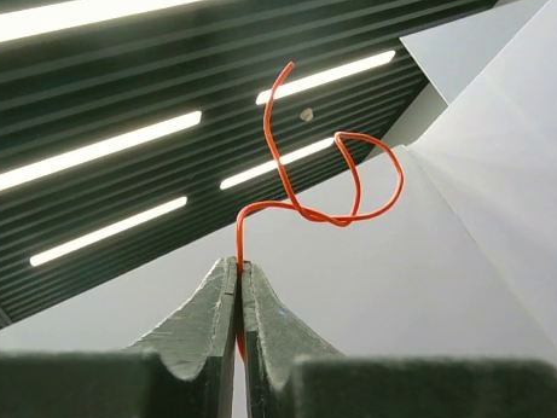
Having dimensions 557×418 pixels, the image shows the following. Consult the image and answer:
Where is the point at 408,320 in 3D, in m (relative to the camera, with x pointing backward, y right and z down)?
(-0.850, 0.229, 0.197)

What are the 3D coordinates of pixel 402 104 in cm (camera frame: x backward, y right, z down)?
(-438.7, 111.9, -94.5)

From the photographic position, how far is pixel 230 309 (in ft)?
0.34

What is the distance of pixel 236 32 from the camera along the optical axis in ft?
7.63

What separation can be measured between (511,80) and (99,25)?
157.7 cm

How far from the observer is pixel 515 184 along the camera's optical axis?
2.782ft

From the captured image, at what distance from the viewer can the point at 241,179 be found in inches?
147.30

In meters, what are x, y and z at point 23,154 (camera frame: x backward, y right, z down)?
(-2.146, -1.202, -0.260)

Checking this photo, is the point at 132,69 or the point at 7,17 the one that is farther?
the point at 132,69

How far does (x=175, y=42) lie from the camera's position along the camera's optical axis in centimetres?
215.3

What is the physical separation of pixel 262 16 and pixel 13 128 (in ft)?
4.07

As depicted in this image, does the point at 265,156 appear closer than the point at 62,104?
No

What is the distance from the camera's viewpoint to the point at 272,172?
402.5cm

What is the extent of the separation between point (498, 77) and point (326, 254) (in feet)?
1.33

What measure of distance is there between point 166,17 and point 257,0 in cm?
48.0

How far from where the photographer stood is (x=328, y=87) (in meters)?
3.38

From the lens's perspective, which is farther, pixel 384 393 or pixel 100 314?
pixel 100 314

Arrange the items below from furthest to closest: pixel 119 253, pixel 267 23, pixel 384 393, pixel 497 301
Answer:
pixel 119 253 → pixel 267 23 → pixel 497 301 → pixel 384 393

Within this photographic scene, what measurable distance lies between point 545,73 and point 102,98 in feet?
5.98

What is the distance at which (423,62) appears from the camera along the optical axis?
122.9cm

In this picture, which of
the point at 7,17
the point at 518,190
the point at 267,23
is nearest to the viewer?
the point at 518,190

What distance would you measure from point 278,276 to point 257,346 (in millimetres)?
742

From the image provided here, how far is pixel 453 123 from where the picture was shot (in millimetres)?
904
